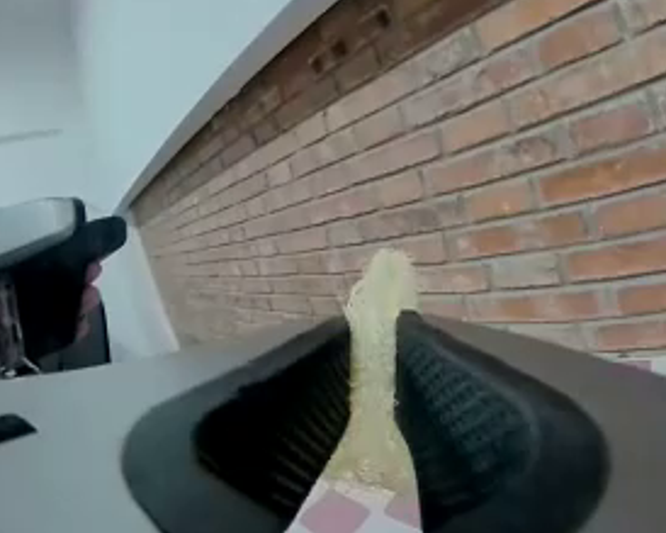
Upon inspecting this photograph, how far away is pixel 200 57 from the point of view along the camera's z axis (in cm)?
76.1

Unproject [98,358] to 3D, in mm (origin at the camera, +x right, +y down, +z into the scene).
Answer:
(-983, 440, 1524)

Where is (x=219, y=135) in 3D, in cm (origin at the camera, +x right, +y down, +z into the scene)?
(-37.0, -39.8, 110.8)

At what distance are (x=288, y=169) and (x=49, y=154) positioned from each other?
2508 millimetres

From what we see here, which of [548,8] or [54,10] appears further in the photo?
[54,10]

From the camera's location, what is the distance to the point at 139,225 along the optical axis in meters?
2.44

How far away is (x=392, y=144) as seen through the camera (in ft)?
2.08

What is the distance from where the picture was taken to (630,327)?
457 mm

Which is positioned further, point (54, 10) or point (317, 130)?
point (54, 10)

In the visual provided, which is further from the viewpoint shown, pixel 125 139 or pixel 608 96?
pixel 125 139

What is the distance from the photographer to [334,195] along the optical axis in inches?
31.76

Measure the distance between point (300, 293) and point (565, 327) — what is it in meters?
0.70

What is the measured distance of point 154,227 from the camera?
2.14 m

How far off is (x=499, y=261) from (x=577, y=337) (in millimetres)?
172

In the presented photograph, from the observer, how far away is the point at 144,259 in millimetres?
2641

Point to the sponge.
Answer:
(377, 380)

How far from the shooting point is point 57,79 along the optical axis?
2.29 metres

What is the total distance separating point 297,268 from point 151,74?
2.585 ft
